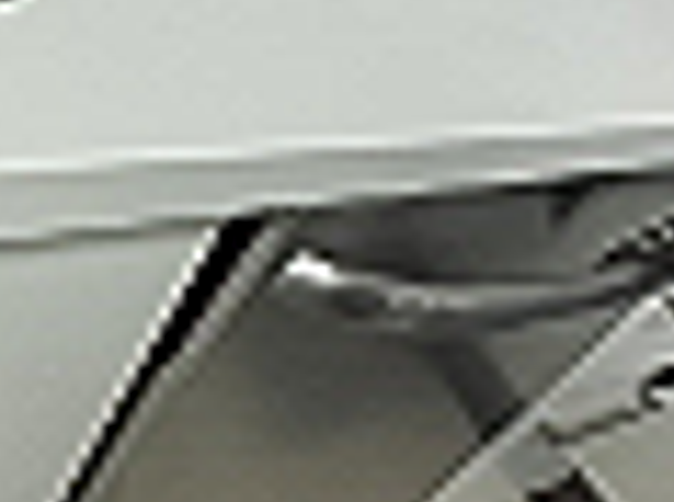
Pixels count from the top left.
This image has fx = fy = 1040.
Question: From the camera's point of view, is the spot at pixel (542, 462) more than 140 in away?
Answer: no

Question: From the camera's point of view, is the spot at pixel (85, 233) more than 34 in away?
Answer: no

Question: From the camera's point of view, is the spot at pixel (108, 416) more than 42 in away?
Answer: no

Question: From the camera's point of view, is the spot at pixel (599, 439) more than 100 in away?
Answer: no

Question: From the camera's point of view, is the spot at pixel (634, 233) more than 20 in away?
Answer: yes

Question: From the camera's point of view, is the spot at pixel (199, 245) more than 10 in away?
Answer: yes

